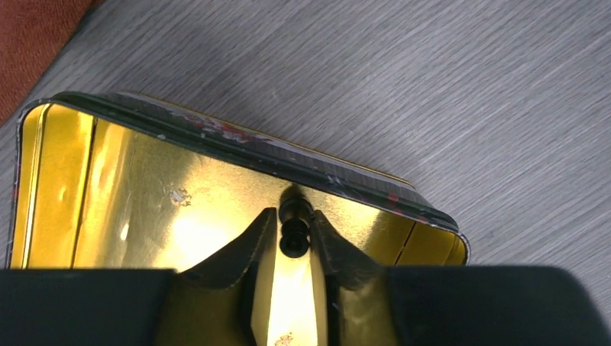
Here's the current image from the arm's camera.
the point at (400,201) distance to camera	0.129 meters
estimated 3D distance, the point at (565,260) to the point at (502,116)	0.100 meters
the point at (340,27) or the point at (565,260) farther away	the point at (565,260)
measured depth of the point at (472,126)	0.170 meters
